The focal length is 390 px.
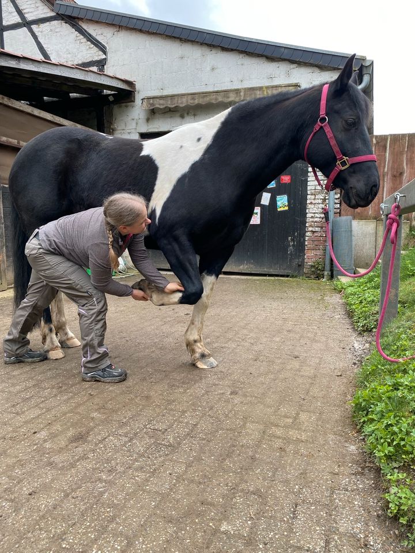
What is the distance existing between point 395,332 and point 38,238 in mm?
2765

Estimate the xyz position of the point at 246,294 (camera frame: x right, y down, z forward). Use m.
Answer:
(0.65, 0.29, 6.60)

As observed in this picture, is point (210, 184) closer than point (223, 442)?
No

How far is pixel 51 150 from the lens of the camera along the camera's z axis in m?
3.09

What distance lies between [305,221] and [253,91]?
9.21 feet

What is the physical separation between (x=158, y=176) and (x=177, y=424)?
5.61 ft

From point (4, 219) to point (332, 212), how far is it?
243 inches

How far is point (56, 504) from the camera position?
5.10 feet

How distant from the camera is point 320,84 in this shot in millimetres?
2773

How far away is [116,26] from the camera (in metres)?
9.18

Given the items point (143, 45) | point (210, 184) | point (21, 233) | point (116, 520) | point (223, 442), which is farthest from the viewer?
point (143, 45)

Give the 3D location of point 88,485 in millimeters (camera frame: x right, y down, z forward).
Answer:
(-503, 883, 1666)

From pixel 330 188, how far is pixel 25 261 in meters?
2.54

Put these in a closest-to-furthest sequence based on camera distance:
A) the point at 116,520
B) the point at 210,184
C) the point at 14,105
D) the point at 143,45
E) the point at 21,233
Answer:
the point at 116,520 < the point at 210,184 < the point at 21,233 < the point at 14,105 < the point at 143,45

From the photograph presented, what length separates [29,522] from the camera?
1.46 meters

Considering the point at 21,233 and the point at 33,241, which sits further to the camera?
the point at 21,233

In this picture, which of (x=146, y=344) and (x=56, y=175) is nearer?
(x=56, y=175)

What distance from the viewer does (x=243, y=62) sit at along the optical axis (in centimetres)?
831

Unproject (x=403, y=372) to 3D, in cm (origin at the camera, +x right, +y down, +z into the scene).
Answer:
(117, 58, 235)

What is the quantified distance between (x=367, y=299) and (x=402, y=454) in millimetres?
3551

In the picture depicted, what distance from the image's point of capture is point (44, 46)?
33.1ft

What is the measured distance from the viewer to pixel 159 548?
134 cm

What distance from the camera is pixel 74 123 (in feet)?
27.3
